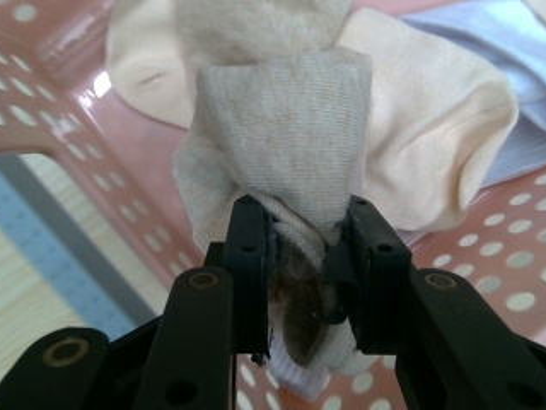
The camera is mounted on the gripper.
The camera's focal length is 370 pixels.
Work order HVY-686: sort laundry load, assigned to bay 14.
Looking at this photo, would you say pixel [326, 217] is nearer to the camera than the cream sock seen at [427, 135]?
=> Yep
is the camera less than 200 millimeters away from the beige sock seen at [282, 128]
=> Yep
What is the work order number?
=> HVY-686
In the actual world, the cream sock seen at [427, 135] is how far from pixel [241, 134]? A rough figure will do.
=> 102 millimeters
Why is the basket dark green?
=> It isn't; it's pink.
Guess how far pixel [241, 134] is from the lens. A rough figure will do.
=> 96 millimeters
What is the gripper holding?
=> A beige sock
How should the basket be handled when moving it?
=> Lift it upright by its rim so that nothing spills out.
